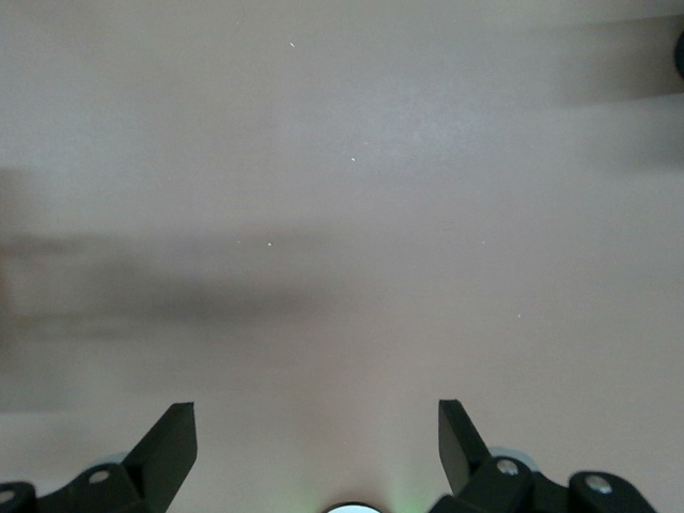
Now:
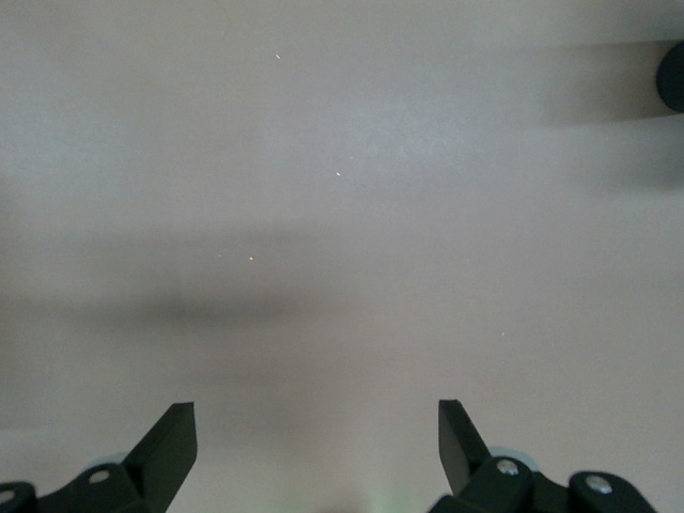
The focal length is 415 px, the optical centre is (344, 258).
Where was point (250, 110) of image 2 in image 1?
[266, 98]
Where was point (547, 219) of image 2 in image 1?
[563, 200]
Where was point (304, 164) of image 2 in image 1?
[319, 150]
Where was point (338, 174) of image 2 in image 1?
[353, 160]
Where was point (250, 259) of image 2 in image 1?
[268, 245]
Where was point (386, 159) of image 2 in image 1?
[400, 144]
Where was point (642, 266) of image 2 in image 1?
[662, 246]
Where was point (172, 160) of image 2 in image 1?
[191, 150]
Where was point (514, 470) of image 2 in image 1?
on the gripper
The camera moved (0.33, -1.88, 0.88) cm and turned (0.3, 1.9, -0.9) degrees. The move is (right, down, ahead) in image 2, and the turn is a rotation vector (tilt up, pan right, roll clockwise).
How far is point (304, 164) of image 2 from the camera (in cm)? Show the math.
Same point in image 1: (319, 150)
Lens distortion: small
Without the rotation = (319, 150) rotated by (-0.3, -1.9, 0.9) degrees = (307, 152)
Disparity in y = 152 - 164 = -12 px
Pixels from centre = 152 - 258 = -106 px
Depth = (focal length · move down - pixels from centre · move ahead) / disparity = (415 · (-1.88) - (-106) · 0.88) / (-12) = (-780.2 - (-93.28)) / (-12) = -686.92 / (-12) = 57.2 cm
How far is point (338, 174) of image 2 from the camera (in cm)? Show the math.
Same point in image 1: (353, 160)
Lens distortion: small
Without the rotation = (353, 160) rotated by (-0.3, -1.9, 0.9) degrees = (341, 162)
Disparity in y = 162 - 174 = -12 px
Pixels from centre = 162 - 258 = -96 px
Depth = (focal length · move down - pixels from centre · move ahead) / disparity = (415 · (-1.88) - (-96) · 0.88) / (-12) = (-780.2 - (-84.48)) / (-12) = -695.72 / (-12) = 58.0 cm
